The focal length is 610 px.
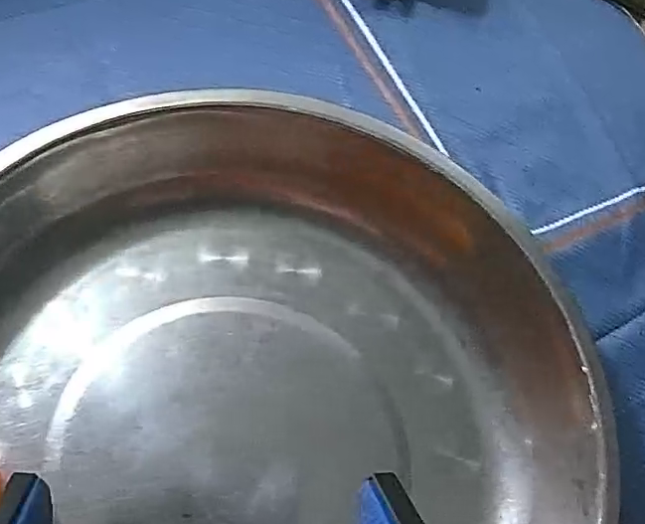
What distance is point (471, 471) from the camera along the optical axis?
18.9 centimetres

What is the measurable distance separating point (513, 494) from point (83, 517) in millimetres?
137

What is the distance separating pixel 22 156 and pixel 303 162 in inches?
3.58

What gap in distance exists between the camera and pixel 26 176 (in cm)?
17.2

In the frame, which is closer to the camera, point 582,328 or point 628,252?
point 582,328

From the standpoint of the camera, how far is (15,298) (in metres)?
0.18

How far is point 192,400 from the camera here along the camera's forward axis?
0.18 metres

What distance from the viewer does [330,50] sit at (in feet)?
0.83

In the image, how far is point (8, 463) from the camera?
0.16 metres

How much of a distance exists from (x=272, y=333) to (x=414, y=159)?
0.240 ft

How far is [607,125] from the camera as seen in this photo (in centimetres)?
27.2

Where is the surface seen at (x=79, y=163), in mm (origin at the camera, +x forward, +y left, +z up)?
(181, 76, 33)

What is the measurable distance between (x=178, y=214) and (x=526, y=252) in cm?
11.5

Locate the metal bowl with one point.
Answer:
[549,292]

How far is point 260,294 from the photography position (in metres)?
0.20

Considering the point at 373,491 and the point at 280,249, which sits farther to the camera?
the point at 280,249

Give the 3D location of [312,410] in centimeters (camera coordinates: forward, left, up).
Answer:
(18.8, 0.3, -4.6)

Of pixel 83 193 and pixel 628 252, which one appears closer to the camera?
pixel 83 193
